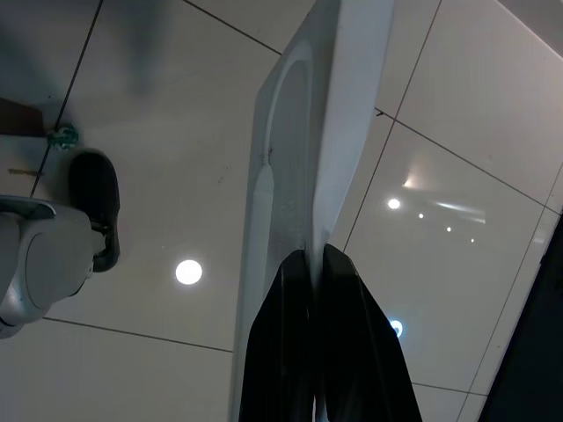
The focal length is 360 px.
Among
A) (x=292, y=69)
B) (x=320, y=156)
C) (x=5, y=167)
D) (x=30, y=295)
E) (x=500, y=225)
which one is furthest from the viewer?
(x=500, y=225)

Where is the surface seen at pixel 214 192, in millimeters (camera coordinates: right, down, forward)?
(-125, -26, 652)

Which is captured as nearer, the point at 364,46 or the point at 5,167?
the point at 364,46

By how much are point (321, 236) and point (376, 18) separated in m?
0.058

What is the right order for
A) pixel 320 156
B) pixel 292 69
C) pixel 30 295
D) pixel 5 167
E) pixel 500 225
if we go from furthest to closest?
pixel 500 225 → pixel 5 167 → pixel 30 295 → pixel 292 69 → pixel 320 156

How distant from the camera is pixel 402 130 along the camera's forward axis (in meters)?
0.754

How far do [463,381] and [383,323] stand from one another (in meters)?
1.004

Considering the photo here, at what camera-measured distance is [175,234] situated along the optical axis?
0.645 m

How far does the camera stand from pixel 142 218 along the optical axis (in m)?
0.626

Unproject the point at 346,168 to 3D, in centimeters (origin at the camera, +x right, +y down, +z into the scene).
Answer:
(1.6, -1.0, 9.2)

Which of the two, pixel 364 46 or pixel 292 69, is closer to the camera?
pixel 364 46

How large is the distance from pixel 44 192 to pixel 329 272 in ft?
2.049

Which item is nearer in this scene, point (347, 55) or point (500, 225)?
point (347, 55)

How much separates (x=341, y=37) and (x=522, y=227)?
98.2 centimetres

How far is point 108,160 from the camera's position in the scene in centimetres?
59.4

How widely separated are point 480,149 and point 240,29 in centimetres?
59.3

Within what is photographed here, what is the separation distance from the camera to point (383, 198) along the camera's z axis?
76.5 cm

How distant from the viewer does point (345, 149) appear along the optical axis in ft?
0.301

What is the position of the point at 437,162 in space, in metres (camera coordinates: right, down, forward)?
(0.349, -0.100, 0.796)

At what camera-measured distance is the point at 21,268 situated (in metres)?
0.264

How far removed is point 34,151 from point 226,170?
12.03 inches

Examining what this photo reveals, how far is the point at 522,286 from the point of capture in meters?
0.894

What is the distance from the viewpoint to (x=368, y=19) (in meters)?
0.091
